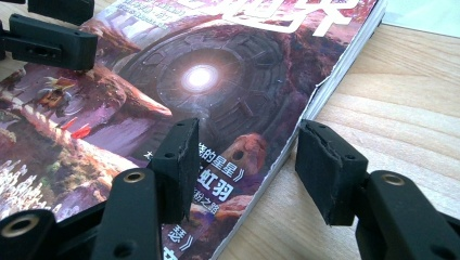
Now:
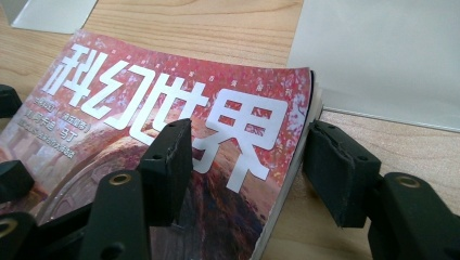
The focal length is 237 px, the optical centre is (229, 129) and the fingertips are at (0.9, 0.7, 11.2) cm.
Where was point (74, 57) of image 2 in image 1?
out of view
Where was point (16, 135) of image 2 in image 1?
[115, 13]
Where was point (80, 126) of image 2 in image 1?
[175, 11]
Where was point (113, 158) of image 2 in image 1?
[205, 31]
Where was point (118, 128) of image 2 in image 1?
[211, 14]
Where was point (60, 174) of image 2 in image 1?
[153, 38]
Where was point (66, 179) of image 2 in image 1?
[159, 41]
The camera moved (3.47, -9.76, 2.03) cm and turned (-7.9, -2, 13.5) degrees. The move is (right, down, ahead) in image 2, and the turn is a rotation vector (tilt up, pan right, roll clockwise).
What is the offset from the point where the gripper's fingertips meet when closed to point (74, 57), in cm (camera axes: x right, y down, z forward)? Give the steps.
Match in image 1: out of view, so can't triangulate
Depth by eye ≈ 16.6 cm
Right of the camera ≈ -11.0 cm
Down from the camera ≈ -5.1 cm
Offset = (right, down, depth) - fingertips = (-11.0, -5.1, 16.6) - (0.9, 0.7, 11.2) = (-11.9, -5.8, 5.4) cm
Between the fingers? no
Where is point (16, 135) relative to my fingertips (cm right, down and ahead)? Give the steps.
Match in image 1: (115, 13)
Lens distortion: small
Corrected for the turn = (115, 13) rotated by (7.9, 2, -13.5) degrees = (88, 4)
Shift in y = 4 - 135 = -131 px
Pixels from centre = 4 - 129 = -125 px
Depth = (focal length * move down - pixels from centre * move ahead) / shift = (237 * (-9.76) - (-125) * 2.03) / (-131) = (-2313.12 - (-253.75)) / (-131) = -2059.37 / (-131) = 15.7 cm
Right of the camera ≈ -14.3 cm
Down from the camera ≈ 0.4 cm
Offset = (right, down, depth) - fingertips = (-14.3, 0.4, 15.7) - (0.9, 0.7, 11.2) = (-15.2, -0.3, 4.5) cm
Between the fingers? no
